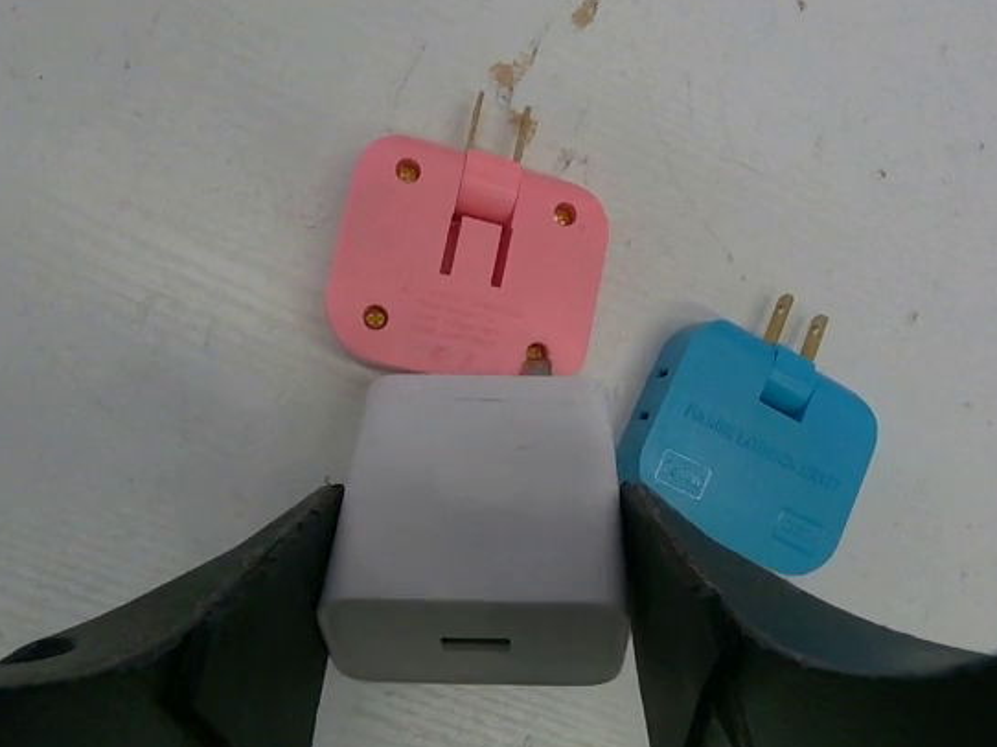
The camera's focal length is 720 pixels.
Q1. How far is the pink adapter at x=469, y=254 in front of your fingers, counting only the gripper's forward direction?
A1. 5.7 cm.

Q2. Still short of the blue adapter at x=740, y=435 after the jaws advance 6 cm straight ahead? True or false?
A2. False.

Q3. whats the distance to the white adapter at x=479, y=560 from the gripper fingers
A3. 2.6 cm.

Q4. What is the lateral distance, with direction, from the gripper tips to the blue adapter at x=740, y=435?
A4. 6.5 cm right.

Q5. Are the gripper and the pink adapter at x=469, y=254 aligned to within 0.8 cm? True or false?
A5. False.

